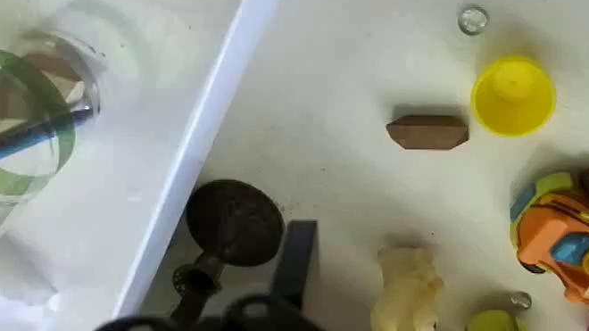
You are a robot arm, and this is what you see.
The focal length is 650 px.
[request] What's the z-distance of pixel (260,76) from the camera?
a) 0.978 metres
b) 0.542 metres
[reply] b)
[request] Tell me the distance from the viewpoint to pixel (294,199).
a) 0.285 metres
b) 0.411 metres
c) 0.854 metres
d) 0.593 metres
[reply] d)
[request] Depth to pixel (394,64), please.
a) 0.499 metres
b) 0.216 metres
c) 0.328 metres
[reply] a)
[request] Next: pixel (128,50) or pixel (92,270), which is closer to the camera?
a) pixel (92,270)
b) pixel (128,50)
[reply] b)
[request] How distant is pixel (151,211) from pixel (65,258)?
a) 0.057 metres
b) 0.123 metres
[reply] b)
